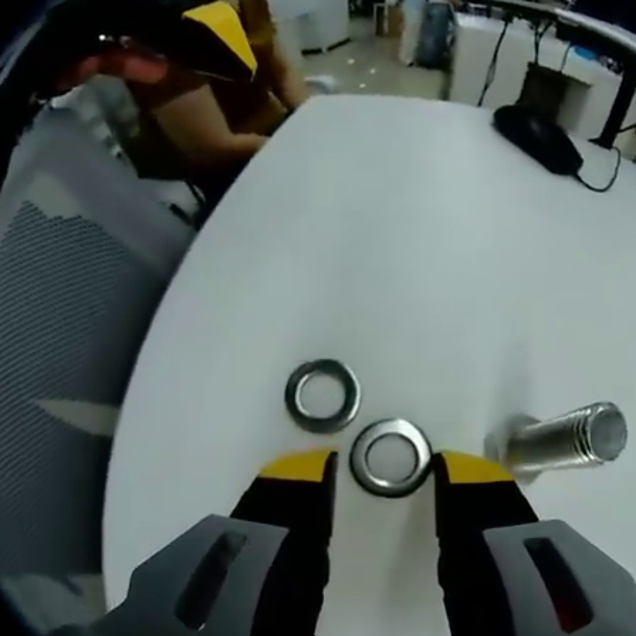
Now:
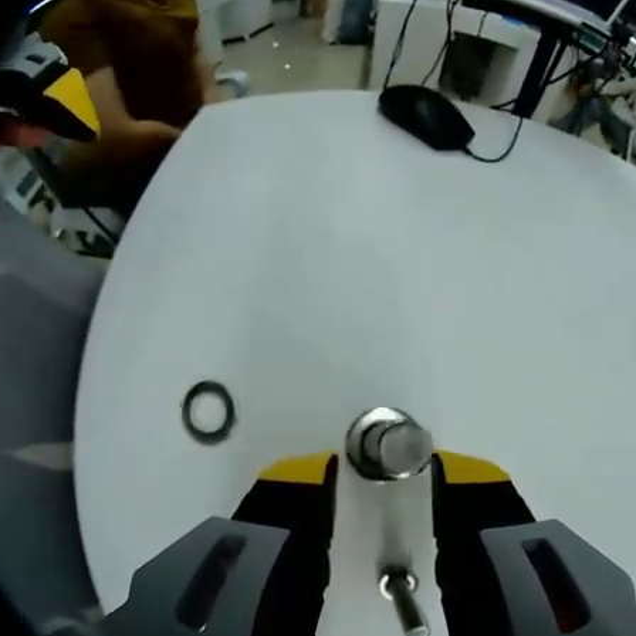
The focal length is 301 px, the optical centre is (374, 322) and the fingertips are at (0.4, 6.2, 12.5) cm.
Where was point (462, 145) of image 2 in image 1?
[573, 171]
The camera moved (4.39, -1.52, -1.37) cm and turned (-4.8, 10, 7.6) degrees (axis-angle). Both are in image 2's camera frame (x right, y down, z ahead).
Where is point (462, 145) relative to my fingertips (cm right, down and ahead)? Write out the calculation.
In image 1: (573, 171)
Lens distortion: too large to triangulate
Estimated depth: about 23.7 cm
Right of the camera: about 8.2 cm
Down from the camera: about -16.5 cm
From the fingertips = (right, down, depth) - fingertips = (8.2, -16.5, 23.7) - (0.4, 6.2, 12.5) = (7.8, -22.7, 11.2) cm
Between the fingers? no
